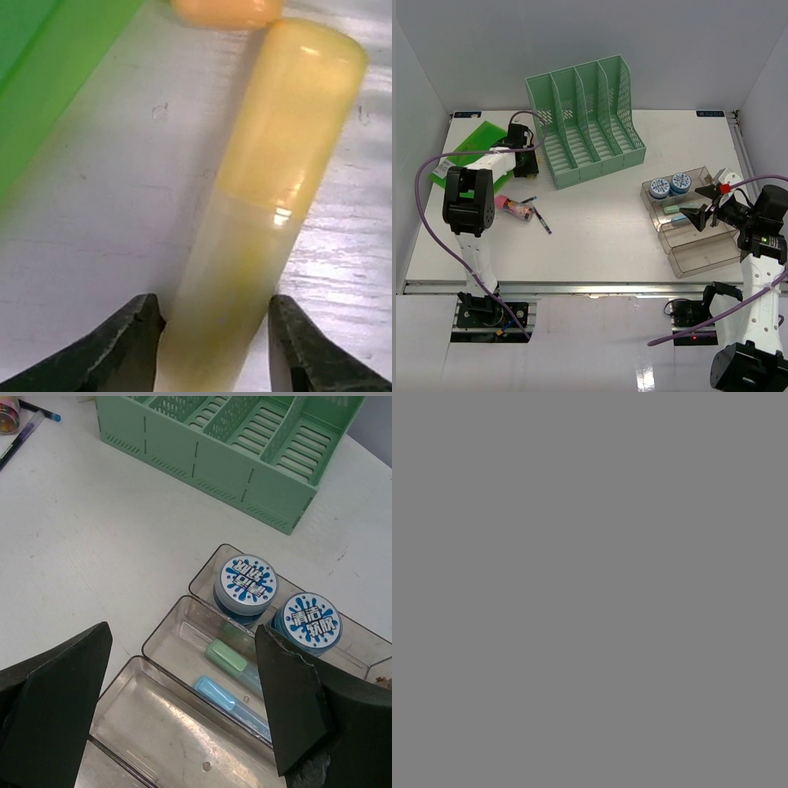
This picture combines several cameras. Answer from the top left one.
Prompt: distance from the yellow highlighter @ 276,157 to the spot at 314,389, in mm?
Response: About 60 mm

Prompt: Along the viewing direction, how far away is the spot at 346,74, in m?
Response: About 0.123 m

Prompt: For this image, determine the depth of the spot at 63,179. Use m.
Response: About 0.138 m

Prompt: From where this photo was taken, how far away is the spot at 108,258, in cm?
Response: About 14.4 cm

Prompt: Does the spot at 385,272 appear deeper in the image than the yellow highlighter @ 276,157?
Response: Yes

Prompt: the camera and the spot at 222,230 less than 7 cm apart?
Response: No

